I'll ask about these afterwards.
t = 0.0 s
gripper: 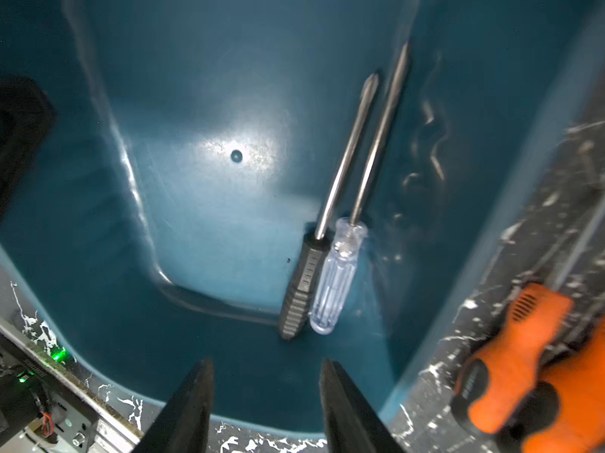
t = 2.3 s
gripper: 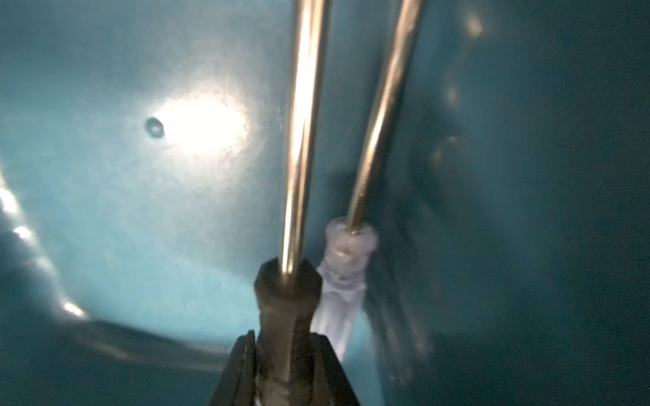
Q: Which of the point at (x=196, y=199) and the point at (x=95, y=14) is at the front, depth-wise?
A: the point at (x=95, y=14)
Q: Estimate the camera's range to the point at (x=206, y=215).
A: 9.3 centimetres
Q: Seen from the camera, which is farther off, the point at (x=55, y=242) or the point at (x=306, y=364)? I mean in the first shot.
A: the point at (x=306, y=364)
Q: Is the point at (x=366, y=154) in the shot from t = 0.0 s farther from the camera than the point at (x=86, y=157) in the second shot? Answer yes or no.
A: yes
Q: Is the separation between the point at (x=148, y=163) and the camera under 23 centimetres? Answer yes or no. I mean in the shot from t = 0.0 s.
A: yes
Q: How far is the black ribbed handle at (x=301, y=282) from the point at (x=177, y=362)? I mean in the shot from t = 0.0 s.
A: 8.7 centimetres
